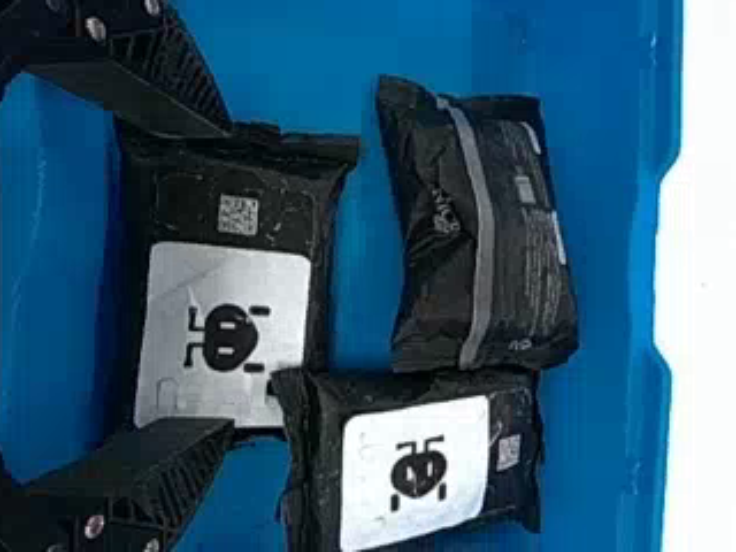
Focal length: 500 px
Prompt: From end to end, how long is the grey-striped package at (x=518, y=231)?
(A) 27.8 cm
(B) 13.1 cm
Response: B

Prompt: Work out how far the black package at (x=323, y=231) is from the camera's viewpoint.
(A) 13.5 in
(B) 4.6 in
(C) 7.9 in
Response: C

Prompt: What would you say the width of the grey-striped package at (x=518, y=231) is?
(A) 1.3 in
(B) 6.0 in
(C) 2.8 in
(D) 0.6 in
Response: C

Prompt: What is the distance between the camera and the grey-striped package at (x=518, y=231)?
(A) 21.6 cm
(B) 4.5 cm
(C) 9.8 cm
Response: A

